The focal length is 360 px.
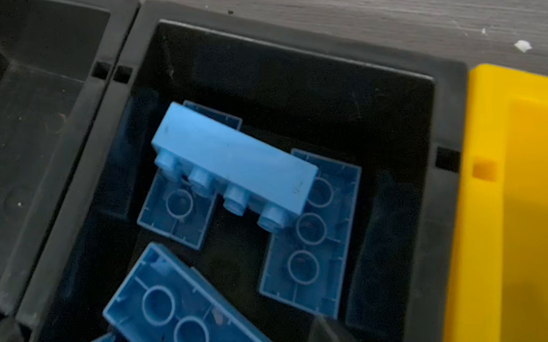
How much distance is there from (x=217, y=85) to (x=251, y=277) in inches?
3.51

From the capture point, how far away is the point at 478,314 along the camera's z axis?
0.395 ft

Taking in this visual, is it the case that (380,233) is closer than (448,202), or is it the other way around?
(448,202)

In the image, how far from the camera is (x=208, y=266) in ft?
0.604

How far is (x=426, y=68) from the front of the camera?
0.456ft

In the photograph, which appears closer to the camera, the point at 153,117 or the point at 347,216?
the point at 153,117

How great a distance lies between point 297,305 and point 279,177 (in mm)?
53

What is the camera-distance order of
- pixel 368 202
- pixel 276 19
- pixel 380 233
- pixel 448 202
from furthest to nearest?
pixel 276 19 > pixel 368 202 > pixel 380 233 > pixel 448 202

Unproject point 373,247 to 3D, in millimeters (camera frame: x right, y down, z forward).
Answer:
(35, 27, 158)

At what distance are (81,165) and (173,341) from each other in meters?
0.069

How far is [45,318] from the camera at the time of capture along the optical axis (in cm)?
10.2

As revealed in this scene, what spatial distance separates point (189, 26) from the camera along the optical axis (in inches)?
5.27

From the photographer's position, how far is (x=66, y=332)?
0.395 ft

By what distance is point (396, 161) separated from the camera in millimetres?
155

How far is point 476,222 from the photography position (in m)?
0.127

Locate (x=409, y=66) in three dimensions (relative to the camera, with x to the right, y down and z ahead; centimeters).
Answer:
(4.4, -3.5, 13.9)

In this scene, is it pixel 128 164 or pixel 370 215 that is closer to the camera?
pixel 128 164

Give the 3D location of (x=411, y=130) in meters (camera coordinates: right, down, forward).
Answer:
(0.046, -0.014, 0.148)

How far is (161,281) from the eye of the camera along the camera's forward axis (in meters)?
0.139

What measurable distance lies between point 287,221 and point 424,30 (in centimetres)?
15.8

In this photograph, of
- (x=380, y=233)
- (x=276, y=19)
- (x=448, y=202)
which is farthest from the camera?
(x=276, y=19)

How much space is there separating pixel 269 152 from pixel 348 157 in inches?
2.61

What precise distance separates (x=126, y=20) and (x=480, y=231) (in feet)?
0.441
